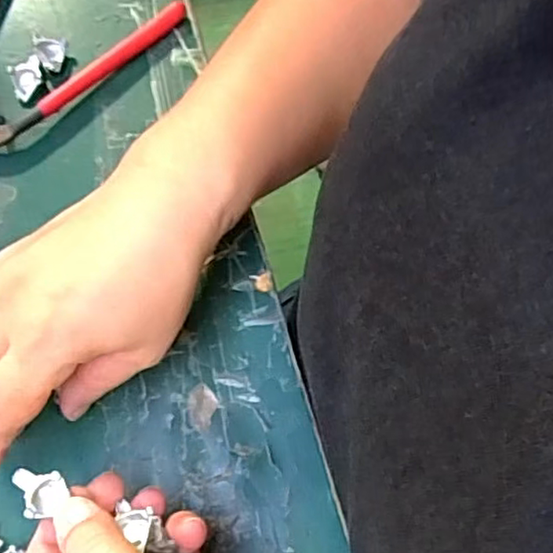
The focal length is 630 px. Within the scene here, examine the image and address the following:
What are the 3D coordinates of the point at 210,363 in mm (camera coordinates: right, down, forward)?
(-32, 43, 295)

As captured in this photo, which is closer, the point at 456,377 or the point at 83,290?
the point at 456,377

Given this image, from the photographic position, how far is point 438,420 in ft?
0.56

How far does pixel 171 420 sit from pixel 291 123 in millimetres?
142

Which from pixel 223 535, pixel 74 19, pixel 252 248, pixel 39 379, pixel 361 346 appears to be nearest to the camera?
pixel 361 346

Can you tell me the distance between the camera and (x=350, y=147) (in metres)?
0.21

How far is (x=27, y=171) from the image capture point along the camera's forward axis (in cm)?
33.2

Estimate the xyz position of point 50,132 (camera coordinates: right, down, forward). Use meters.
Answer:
(-0.119, -0.074, 0.343)

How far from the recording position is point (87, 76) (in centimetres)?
33.9

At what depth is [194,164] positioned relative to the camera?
256 mm

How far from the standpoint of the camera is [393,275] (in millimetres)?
188

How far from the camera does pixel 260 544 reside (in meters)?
0.27

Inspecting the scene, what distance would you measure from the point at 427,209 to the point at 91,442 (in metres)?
0.19

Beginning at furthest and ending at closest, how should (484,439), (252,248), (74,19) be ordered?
(74,19) > (252,248) > (484,439)

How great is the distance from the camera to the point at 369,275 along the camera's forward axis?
0.20 m

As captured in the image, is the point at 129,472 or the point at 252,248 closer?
the point at 129,472

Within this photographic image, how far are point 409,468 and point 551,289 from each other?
0.07 m

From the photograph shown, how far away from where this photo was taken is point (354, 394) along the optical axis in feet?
0.67

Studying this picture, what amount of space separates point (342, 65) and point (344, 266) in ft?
0.39

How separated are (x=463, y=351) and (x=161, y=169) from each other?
0.14m

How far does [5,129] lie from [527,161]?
0.27 metres

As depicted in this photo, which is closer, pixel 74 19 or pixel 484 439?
pixel 484 439

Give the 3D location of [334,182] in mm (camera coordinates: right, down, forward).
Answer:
(19, -30, 213)
